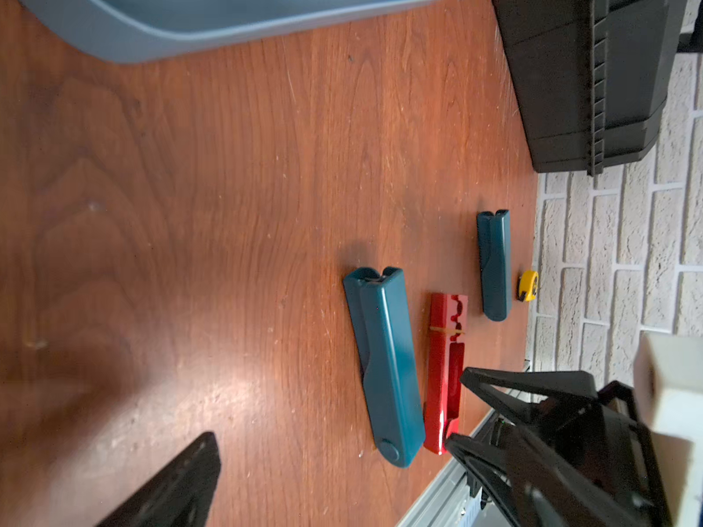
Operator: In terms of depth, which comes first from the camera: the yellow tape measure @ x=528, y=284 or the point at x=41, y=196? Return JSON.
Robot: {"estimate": "point at x=41, y=196"}
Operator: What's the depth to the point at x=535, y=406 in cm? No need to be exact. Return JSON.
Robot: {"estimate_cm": 19}
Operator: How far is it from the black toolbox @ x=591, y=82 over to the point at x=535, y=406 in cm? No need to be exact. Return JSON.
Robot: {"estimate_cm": 43}
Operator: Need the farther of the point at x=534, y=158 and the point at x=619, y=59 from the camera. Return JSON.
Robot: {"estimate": "point at x=534, y=158"}
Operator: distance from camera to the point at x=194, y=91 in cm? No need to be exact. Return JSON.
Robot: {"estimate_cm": 12}
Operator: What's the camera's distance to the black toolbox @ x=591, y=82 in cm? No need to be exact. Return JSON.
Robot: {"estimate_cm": 40}
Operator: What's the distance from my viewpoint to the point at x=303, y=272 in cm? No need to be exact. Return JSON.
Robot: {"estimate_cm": 17}
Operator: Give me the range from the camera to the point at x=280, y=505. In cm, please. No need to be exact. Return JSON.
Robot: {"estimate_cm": 16}
